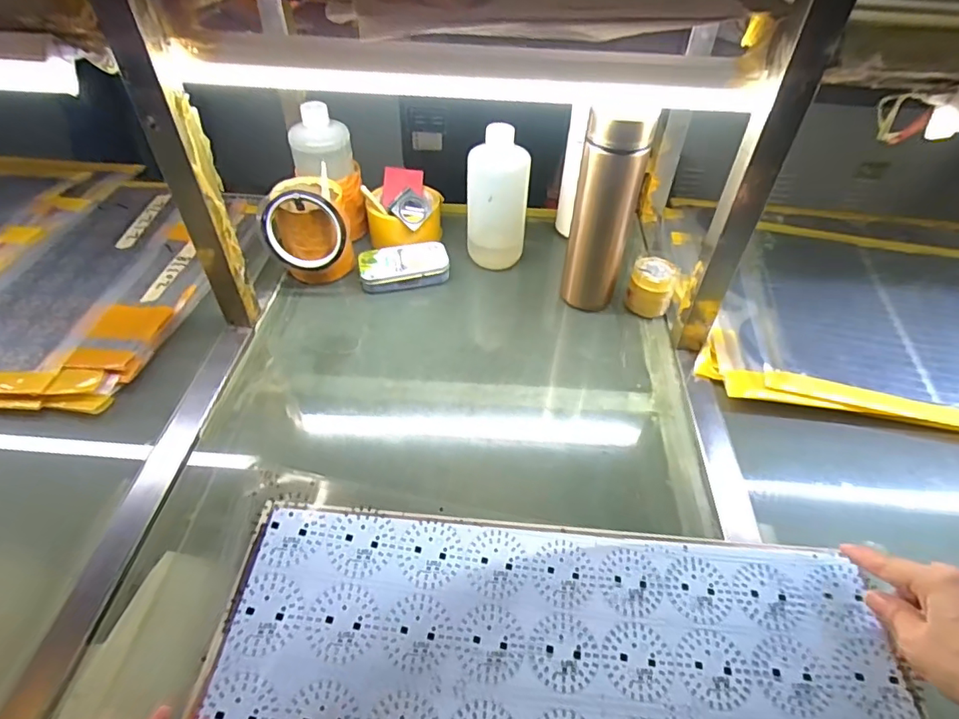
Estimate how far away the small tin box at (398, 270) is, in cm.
66.3
